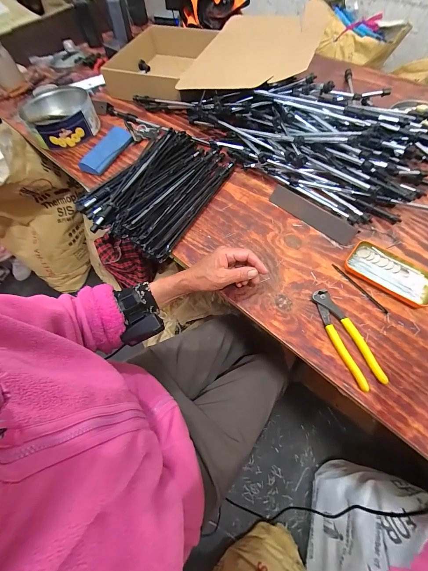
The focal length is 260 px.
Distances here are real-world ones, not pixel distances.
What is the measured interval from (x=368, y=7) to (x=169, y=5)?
1193 millimetres

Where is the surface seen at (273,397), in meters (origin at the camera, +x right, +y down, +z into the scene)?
(0.142, 0.268, 0.615)

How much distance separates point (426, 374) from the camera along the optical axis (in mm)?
393

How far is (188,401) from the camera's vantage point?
571 mm

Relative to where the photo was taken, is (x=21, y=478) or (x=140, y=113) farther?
(x=140, y=113)

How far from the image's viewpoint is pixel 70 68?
1066 millimetres

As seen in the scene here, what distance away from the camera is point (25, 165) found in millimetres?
892

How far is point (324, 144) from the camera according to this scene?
56.6cm

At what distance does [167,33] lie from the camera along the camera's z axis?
100.3 centimetres

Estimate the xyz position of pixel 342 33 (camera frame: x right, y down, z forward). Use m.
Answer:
(0.645, -1.267, 1.299)

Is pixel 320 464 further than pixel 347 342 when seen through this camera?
Yes

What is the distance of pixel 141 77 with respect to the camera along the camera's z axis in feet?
2.629

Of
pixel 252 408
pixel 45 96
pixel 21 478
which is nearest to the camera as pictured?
pixel 21 478

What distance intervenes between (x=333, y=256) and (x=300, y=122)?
375mm

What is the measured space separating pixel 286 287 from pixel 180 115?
2.151 ft

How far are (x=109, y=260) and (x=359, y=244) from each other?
25.50 inches

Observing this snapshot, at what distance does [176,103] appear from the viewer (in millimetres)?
779

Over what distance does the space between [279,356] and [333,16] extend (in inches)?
65.89

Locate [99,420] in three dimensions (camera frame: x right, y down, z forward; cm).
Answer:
(-10.8, 12.7, 24.4)

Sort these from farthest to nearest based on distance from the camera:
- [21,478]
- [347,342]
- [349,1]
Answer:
1. [349,1]
2. [347,342]
3. [21,478]

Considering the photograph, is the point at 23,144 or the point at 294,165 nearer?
the point at 294,165

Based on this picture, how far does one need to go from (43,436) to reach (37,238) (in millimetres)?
1336

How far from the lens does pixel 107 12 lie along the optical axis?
45.91 inches
